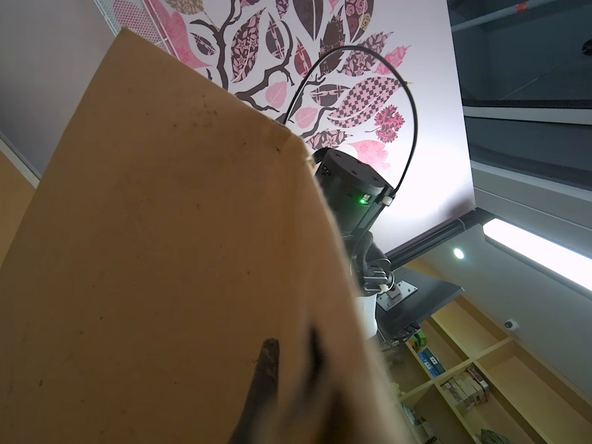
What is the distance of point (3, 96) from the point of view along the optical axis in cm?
42.6

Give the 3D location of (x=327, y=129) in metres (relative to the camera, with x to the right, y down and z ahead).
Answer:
(0.073, -0.212, 0.607)

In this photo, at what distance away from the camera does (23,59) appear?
1.358 feet

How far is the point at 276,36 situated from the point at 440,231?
67.7cm

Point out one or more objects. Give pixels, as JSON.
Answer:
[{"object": "bag", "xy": [149, 249]}]

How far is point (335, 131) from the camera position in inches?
24.15

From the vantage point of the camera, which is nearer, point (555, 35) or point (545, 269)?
point (545, 269)

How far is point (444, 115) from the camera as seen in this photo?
65.9 centimetres

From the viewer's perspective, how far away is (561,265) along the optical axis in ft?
1.902

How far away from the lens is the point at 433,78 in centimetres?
61.6

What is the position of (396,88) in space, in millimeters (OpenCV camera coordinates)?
(237, -301, 606)

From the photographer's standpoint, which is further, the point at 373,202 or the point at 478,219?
the point at 478,219

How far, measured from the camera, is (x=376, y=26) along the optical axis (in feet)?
1.787

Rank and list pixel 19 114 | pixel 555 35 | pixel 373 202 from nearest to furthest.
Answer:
pixel 373 202, pixel 19 114, pixel 555 35

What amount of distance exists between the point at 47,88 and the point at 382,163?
2.483 feet

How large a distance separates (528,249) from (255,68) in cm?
74.5

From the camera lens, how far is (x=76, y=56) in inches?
17.02

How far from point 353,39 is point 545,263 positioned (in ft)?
2.078
